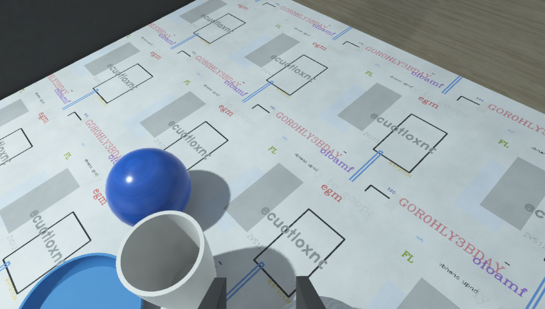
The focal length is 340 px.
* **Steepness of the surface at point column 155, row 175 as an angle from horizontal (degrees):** 35 degrees
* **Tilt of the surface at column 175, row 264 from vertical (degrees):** 11 degrees
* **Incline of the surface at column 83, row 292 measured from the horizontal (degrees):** 0 degrees
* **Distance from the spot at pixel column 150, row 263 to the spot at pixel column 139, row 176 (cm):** 6.8 cm
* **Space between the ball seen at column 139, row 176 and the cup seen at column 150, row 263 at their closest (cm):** 2.5 cm
